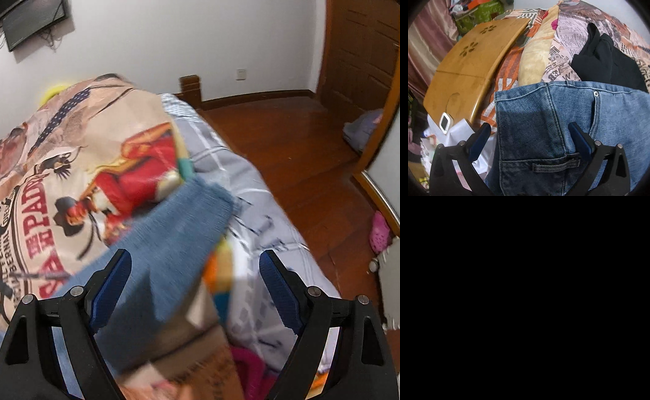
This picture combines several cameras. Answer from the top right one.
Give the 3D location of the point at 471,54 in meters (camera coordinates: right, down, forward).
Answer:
(-0.176, -0.130, 0.222)

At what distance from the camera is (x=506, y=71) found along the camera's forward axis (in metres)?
0.225

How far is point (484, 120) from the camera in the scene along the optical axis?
0.191 m

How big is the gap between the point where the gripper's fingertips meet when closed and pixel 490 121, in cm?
11.1

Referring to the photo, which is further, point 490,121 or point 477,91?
point 490,121

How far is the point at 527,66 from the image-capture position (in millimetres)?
141

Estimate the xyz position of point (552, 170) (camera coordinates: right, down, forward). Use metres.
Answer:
(0.027, 0.086, 0.080)

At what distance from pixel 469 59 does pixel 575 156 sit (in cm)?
31.9

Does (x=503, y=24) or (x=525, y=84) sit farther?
(x=503, y=24)

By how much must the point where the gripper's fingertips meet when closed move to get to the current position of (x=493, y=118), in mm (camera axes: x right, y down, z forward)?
(-81, 13, 64)

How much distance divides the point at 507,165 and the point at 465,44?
1.342ft

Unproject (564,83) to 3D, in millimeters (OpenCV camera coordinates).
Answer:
(44, -18, 110)

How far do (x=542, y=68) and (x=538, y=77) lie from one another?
0.017m

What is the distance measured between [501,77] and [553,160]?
8.13 inches

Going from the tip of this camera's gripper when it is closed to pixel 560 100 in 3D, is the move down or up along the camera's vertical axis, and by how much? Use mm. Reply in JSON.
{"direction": "up", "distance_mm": 30}

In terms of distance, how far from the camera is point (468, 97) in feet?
0.543

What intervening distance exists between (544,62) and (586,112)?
9.4cm

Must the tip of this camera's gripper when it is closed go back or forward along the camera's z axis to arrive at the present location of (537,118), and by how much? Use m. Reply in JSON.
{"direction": "back", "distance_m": 0.025}

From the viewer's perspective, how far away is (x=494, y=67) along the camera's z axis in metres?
0.195

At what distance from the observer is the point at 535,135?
99 mm

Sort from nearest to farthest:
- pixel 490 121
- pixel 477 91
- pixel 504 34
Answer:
1. pixel 477 91
2. pixel 490 121
3. pixel 504 34

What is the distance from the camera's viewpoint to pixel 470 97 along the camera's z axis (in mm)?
166

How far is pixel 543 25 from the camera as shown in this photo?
28.4 centimetres

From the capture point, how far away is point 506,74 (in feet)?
0.731

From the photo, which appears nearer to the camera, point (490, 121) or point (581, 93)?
point (581, 93)

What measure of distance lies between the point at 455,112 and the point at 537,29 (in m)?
0.484

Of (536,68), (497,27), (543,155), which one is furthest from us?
(497,27)
